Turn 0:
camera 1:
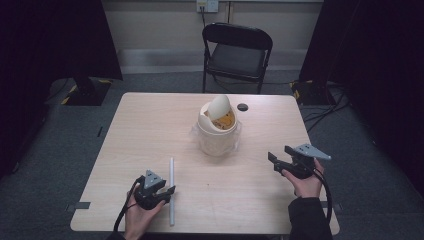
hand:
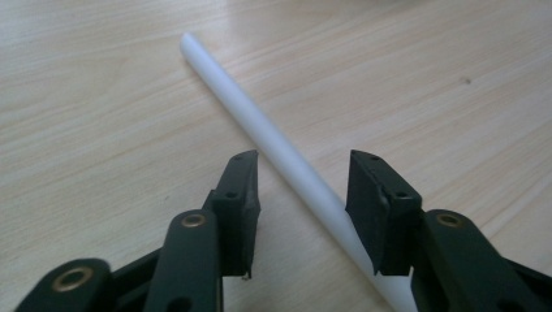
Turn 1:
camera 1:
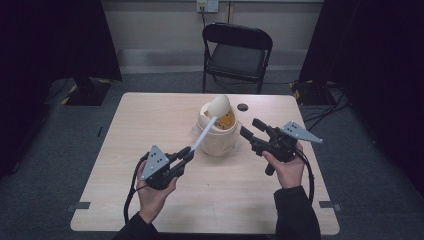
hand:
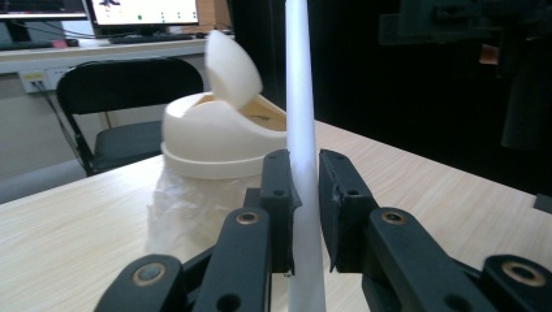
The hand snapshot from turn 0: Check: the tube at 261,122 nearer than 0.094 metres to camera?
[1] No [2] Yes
1

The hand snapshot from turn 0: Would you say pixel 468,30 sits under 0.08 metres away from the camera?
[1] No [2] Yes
1

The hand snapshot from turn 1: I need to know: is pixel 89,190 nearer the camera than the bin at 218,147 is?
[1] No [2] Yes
1

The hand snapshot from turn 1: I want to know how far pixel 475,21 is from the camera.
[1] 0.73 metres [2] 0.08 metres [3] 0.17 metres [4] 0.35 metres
3

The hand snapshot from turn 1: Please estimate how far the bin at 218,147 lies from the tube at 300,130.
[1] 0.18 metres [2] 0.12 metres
2

